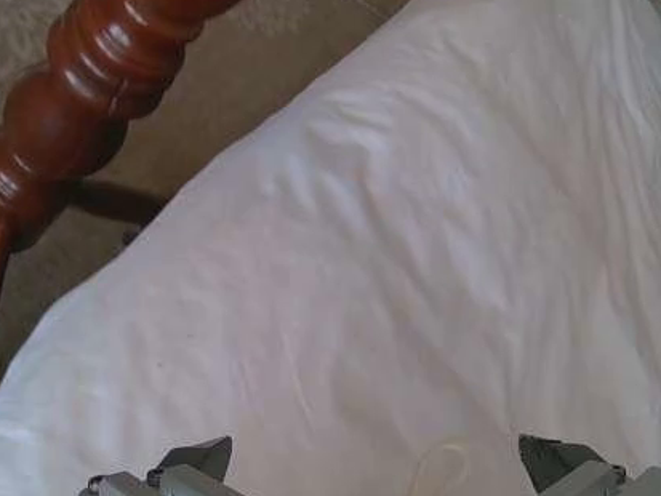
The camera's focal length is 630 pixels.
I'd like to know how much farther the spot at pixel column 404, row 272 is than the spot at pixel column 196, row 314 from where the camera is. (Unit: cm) About 12.3 cm
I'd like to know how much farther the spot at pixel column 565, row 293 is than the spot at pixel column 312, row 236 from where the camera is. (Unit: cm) About 19.6 cm
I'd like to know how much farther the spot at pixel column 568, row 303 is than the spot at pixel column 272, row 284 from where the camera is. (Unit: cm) About 23.5 cm
